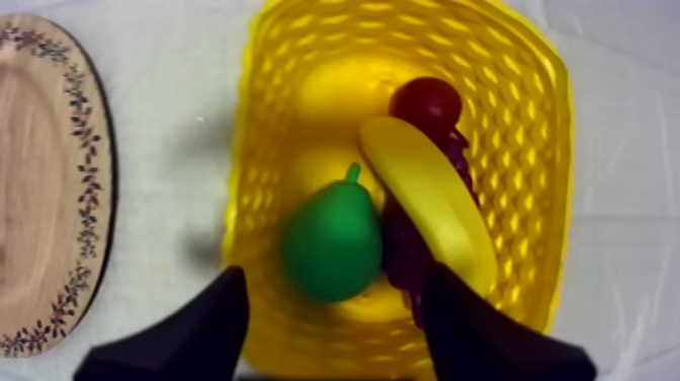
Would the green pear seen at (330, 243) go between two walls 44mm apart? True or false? False.
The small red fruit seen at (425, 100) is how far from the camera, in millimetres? 240mm.
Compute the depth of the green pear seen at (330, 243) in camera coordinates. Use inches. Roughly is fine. 8in.
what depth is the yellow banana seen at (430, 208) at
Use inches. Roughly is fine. 8in.
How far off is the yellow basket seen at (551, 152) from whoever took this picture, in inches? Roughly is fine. 8in.
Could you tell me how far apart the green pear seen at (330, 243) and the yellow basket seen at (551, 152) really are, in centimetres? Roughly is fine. 14cm.
